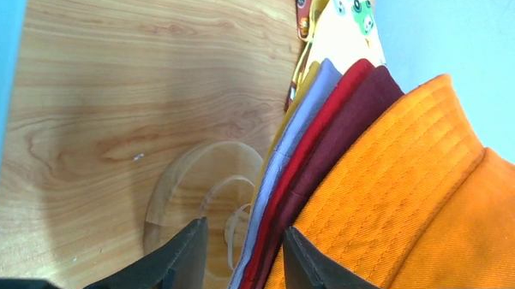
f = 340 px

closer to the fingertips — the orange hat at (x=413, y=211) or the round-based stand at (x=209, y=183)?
orange hat
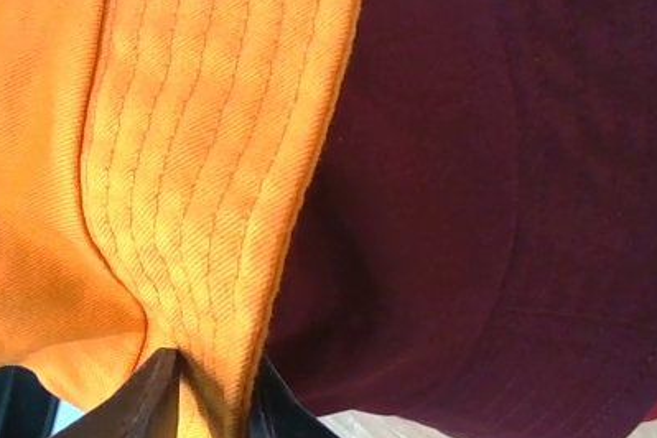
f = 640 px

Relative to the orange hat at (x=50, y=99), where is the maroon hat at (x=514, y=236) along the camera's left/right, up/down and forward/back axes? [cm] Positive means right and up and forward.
10.7, -2.7, 2.6
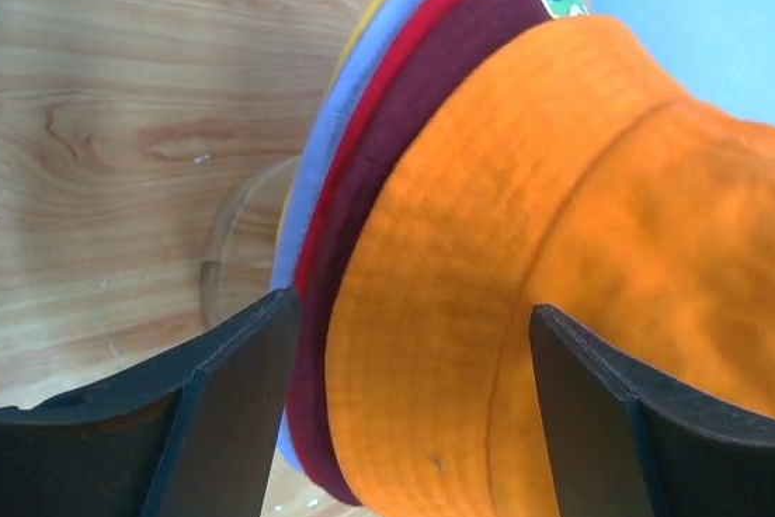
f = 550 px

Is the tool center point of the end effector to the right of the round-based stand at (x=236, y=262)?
yep
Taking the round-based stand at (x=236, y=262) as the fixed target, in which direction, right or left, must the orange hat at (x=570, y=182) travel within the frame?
left
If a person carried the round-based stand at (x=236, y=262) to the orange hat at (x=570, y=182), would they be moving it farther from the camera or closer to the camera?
closer
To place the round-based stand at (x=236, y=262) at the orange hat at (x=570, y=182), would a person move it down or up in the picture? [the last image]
up
